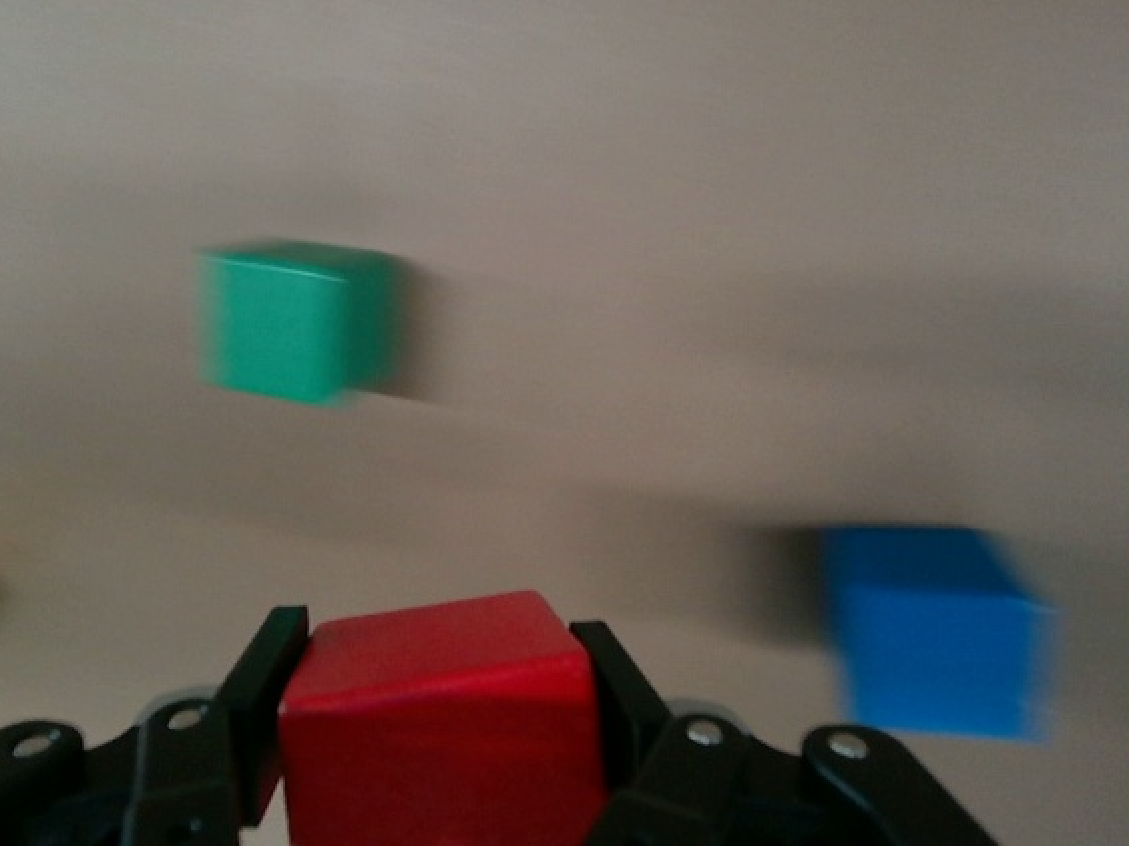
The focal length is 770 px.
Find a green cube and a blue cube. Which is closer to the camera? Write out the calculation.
Green cube: at (297, 319), depth ~ 25.2 cm
Blue cube: at (932, 626), depth ~ 22.5 cm
Comparison: 22.5 < 25.2
Closer to the camera: blue cube
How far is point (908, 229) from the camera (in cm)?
24.4
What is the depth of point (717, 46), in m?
0.246
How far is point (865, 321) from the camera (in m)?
0.254
